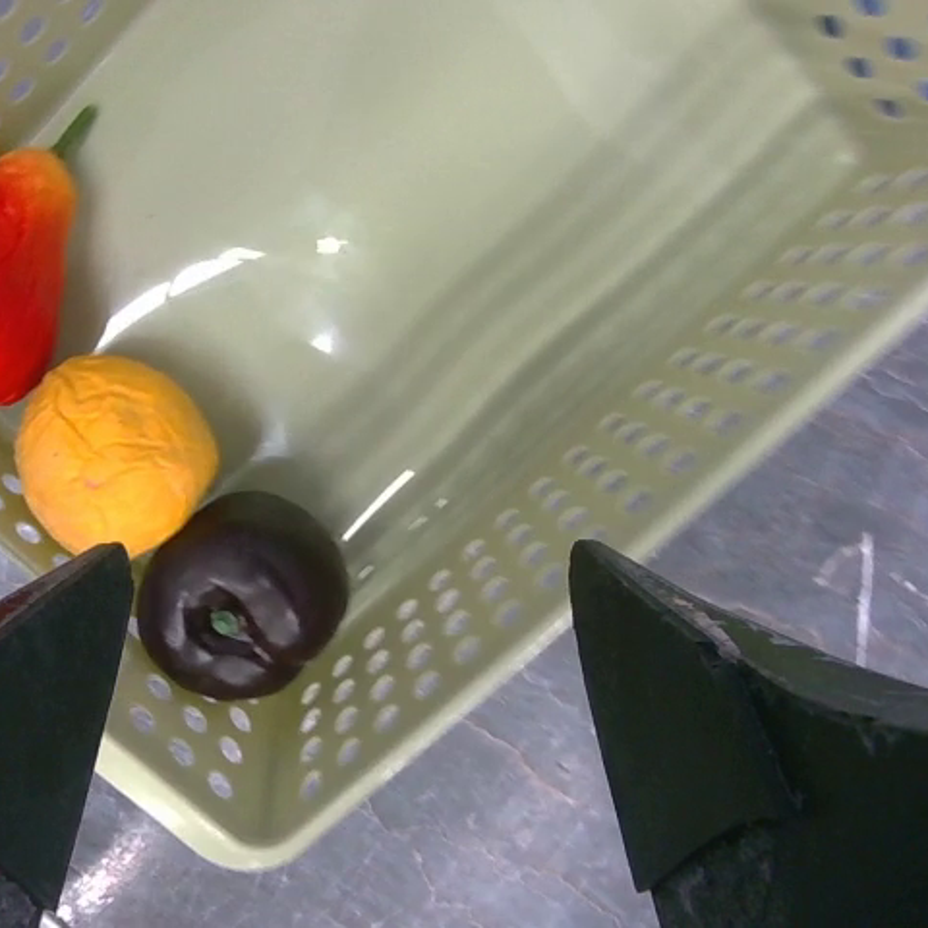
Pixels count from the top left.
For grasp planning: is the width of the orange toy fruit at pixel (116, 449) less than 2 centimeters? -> No.
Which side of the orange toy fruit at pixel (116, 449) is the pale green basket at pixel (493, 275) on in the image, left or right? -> right
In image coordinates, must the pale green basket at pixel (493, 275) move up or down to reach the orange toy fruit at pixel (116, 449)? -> down
